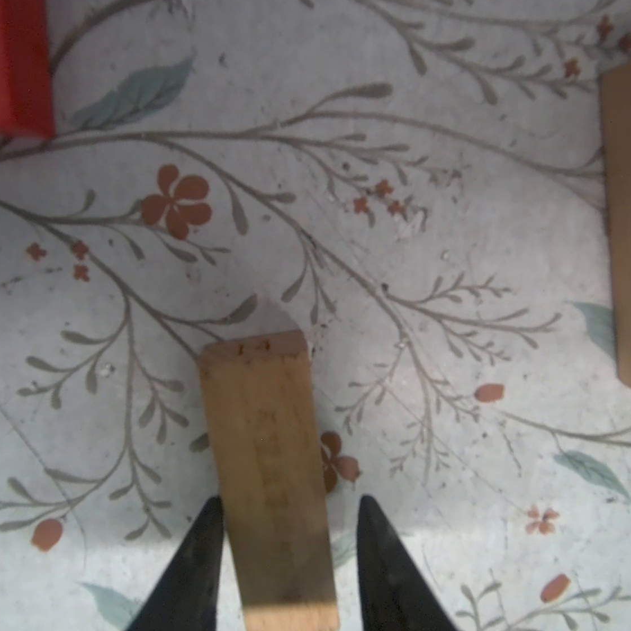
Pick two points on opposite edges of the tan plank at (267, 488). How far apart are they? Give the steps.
Real span ≈ 2.4 cm
Endpoints: (220, 495), (322, 482)
Span in pixels = √((322 − 220)² + (495 − 482)²) = 103 px
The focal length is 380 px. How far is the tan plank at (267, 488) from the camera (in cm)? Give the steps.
Distance from the camera = focal length × real span ÷ span in pixels = 380 × 2.4 ÷ 103 = 8.9 cm
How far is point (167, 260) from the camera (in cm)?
9.0
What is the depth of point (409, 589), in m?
0.066
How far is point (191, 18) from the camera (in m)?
0.079
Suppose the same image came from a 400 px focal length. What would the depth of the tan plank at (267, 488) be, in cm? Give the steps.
Distance from the camera = focal length × real span ÷ span in pixels = 400 × 2.4 ÷ 103 = 9.3 cm
